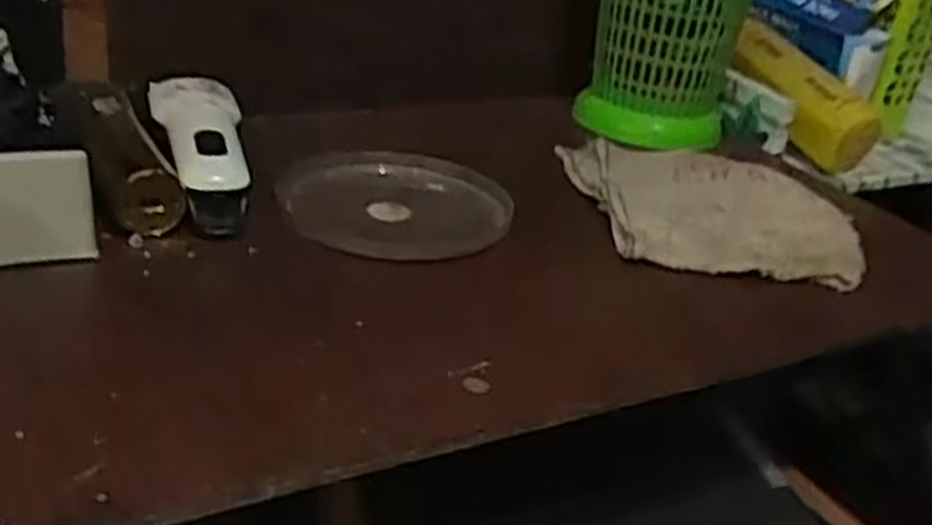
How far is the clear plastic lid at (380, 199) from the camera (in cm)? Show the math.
Endpoints: (275, 190), (514, 215)
Real span ~ 14.2 cm
Span in pixels = sqrt((514 - 275)**2 + (215 - 190)**2) = 240 px
Focal length ~ 970 px
Distance from the camera = focal length * real span / span in pixels = 970 * 14.2 / 240 = 57.4 cm
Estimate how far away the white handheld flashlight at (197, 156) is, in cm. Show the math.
Endpoints: (174, 76), (237, 234)
Real span ~ 9.9 cm
Span in pixels = sqrt((237 - 174)**2 + (234 - 76)**2) = 170 px
Distance from the camera = focal length * real span / span in pixels = 970 * 9.9 / 170 = 56.5 cm
